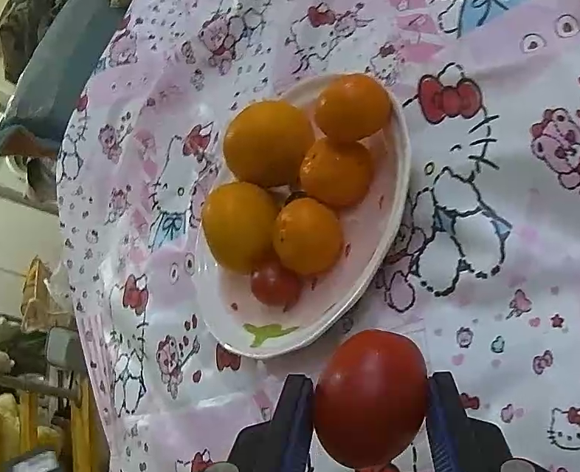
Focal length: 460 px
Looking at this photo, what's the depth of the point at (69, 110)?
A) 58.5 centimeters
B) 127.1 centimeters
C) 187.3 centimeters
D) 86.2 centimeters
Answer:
A) 58.5 centimeters
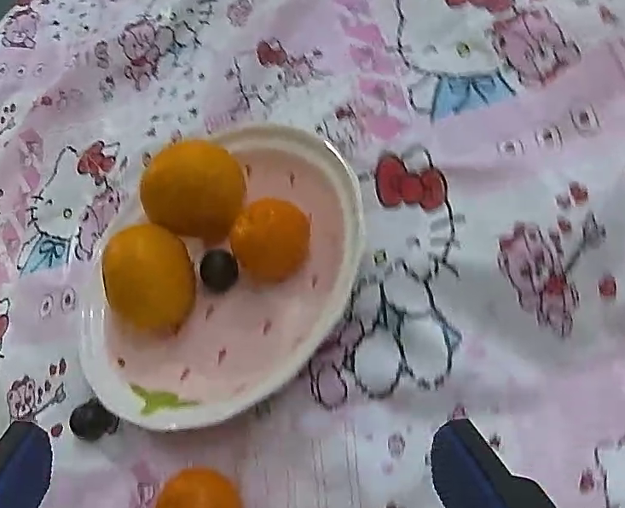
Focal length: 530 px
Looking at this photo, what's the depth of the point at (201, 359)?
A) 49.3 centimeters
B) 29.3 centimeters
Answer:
B) 29.3 centimeters
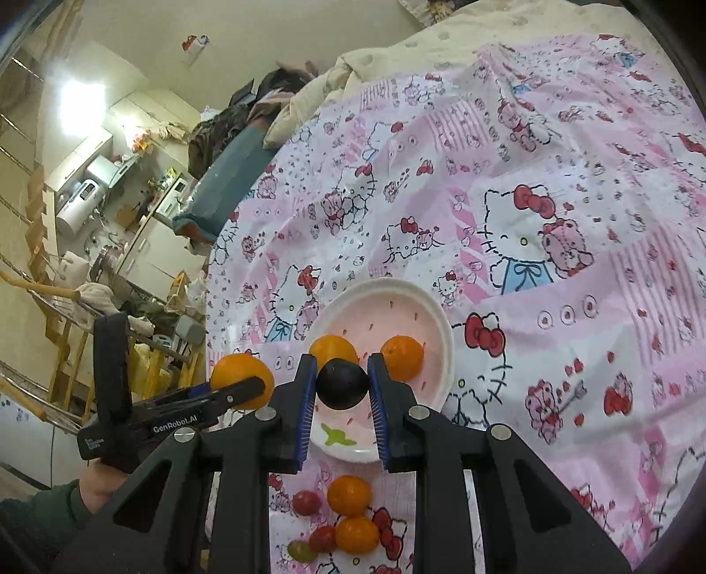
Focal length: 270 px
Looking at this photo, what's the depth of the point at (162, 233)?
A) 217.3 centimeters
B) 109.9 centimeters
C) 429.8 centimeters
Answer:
A) 217.3 centimeters
